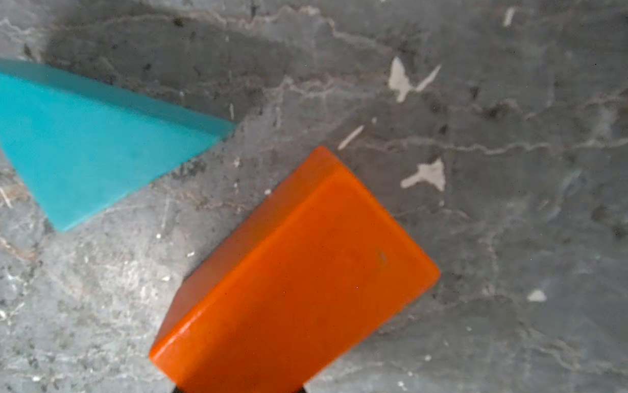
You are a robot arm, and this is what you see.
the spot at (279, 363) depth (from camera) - 2.9 in
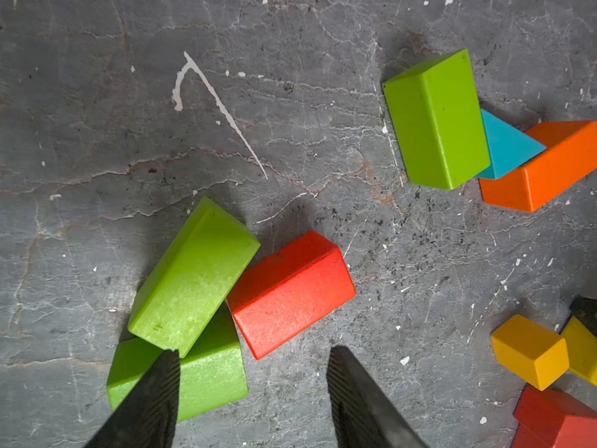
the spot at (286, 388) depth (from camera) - 7.5 in
